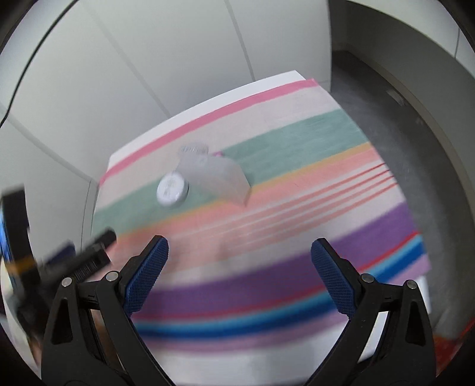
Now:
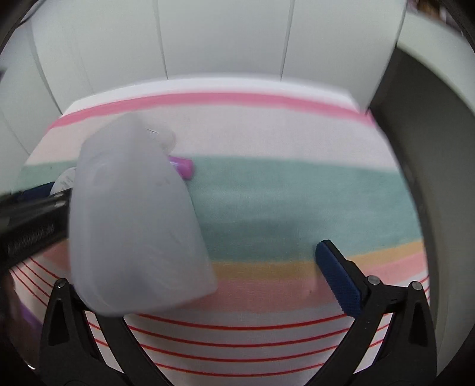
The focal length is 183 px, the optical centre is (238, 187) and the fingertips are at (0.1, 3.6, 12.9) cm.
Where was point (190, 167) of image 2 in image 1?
[221, 155]
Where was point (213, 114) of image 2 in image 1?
[220, 126]
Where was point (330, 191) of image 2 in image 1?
[292, 138]
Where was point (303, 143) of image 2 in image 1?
[272, 120]
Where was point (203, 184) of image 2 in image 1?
[232, 158]
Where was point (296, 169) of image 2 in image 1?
[271, 135]
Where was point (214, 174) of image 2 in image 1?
[234, 154]
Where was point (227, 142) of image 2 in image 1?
[233, 137]
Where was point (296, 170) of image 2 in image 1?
[272, 135]
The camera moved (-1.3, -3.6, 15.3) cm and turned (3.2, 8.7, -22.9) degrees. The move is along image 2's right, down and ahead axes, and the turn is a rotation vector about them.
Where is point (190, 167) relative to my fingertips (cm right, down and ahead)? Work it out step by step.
Match in image 1: (221, 155)
Lens distortion: too large to triangulate
Depth ≈ 14.2 cm
Right of the camera ≈ -3.9 cm
Down from the camera ≈ -1.6 cm
Offset = (right, down, depth) - fingertips = (-3.9, -1.6, 14.2) - (0.1, 3.6, 12.9) = (-4.0, -5.2, 1.3) cm
Between the fingers? no
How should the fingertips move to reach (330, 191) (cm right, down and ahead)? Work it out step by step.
Match in image 1: (292, 138)
Lens distortion: small
Without the rotation = (292, 138) rotated by (-3.2, -8.7, 22.9) degrees = (275, 168)
Disparity in x = 275 - 330 = -55 px
Pixels from centre = 275 - 238 = 37 px
Depth = (focal length × move right - pixels from centre × move ahead) / disparity = (183 × (-1.3) - 37 × 15.3) / (-55) = (-237.9 - 566.1) / (-55) = -804 / (-55) = 14.6 cm
Right of the camera ≈ 8.0 cm
Down from the camera ≈ 0.3 cm
Offset = (right, down, depth) - fingertips = (8.0, 0.3, 14.6) - (0.1, 3.6, 12.9) = (7.9, -3.3, 1.7) cm
Between the fingers? no
